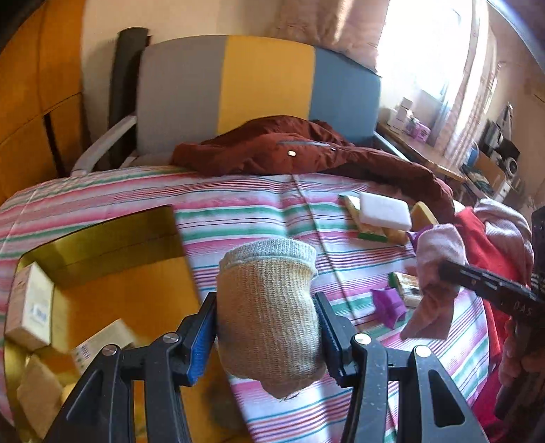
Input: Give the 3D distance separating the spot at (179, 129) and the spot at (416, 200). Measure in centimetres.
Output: ~91.1 cm
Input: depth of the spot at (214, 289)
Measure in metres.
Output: ~0.231 m
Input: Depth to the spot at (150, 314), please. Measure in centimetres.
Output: ~19.1 cm
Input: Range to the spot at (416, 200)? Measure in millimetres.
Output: ~488 mm
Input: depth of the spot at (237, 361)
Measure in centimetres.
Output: ~8.1 cm
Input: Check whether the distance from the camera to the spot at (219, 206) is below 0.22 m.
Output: no
